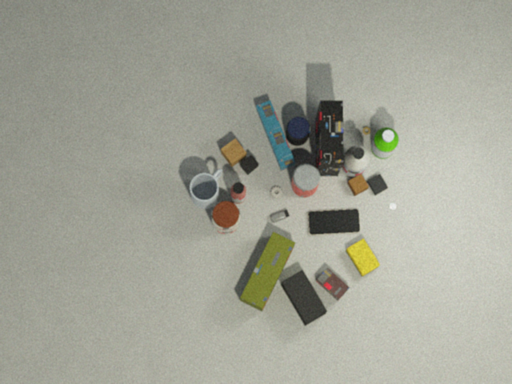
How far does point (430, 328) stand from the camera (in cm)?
396.9

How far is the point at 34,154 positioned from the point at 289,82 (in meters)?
0.736

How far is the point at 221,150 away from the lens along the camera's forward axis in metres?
4.005

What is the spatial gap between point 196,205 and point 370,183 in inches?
18.97

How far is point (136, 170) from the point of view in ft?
13.245

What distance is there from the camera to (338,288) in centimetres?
393.8

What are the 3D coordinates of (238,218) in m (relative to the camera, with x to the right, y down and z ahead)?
(-0.046, 0.072, 3.933)

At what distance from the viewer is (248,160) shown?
400.6cm

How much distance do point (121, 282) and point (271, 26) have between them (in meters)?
0.838

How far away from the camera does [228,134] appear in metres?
4.062

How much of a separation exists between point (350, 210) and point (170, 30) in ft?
2.356

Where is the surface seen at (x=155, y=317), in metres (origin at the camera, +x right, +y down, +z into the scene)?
(-0.273, 0.340, 3.960)

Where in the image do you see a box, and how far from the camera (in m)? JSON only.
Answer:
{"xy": [275, 135], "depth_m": 4.018}

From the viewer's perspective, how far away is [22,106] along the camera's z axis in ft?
13.338

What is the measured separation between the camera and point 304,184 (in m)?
3.927
